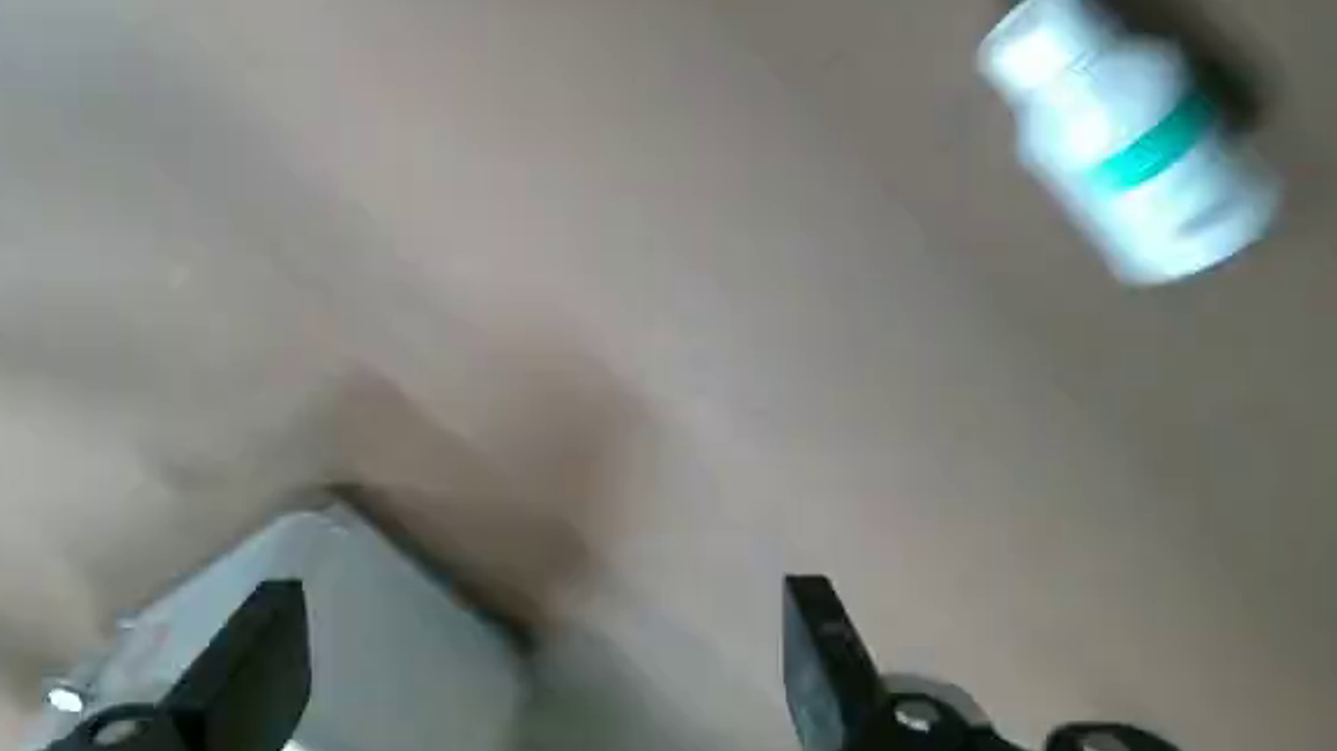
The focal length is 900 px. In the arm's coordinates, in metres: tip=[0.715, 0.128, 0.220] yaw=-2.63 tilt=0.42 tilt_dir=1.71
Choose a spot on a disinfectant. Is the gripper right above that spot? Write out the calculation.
Disinfectant: at (1131, 156)
Spot straight below the gripper: (672, 153)
Gap right in the picture ≈ 0.144 m
Gap up in the picture ≈ 0.022 m
Picture right, in the arm's axes = (cos(yaw), sin(yaw)) = (cos(-2.63), sin(-2.63)) = (-0.872, -0.490)
Picture up, in the arm's axes = (-sin(yaw), cos(yaw)) = (0.490, -0.872)
Move = gap right * picture right + gap up * picture up = 0.144 * (-0.872, -0.490) + 0.022 * (0.490, -0.872) = (-0.115, -0.090) m
New position = tip + move = (0.715, 0.128) + (-0.115, -0.090) = (0.600, 0.038) m
Distance to move = sqrt((-0.115)^2 + (-0.090)^2) = 0.146 m
Lined up (within 0.02 m)? 0.146 >= 0.02, so no
